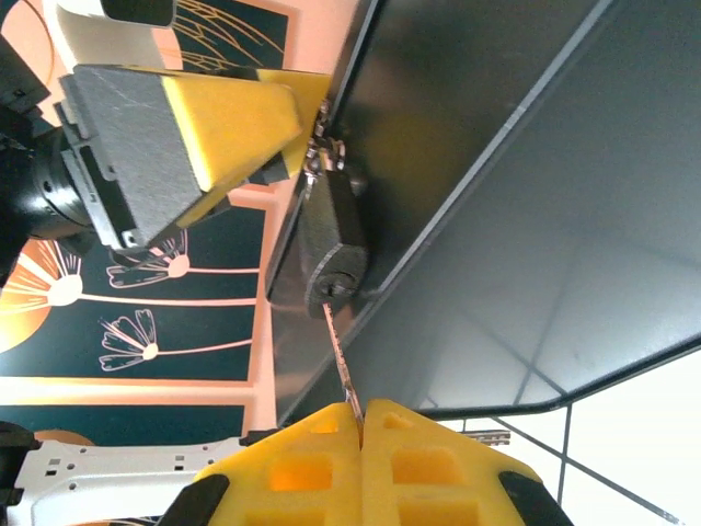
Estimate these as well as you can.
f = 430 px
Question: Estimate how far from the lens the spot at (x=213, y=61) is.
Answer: 0.734 m

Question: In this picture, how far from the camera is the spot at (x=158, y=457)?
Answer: 0.413 m

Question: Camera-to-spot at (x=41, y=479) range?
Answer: 0.365 m

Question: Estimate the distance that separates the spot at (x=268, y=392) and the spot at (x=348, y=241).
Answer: 0.734 m

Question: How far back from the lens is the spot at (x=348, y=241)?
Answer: 0.105 m

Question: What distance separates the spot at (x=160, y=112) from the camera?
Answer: 0.131 m

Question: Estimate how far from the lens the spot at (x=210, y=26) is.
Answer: 0.730 m

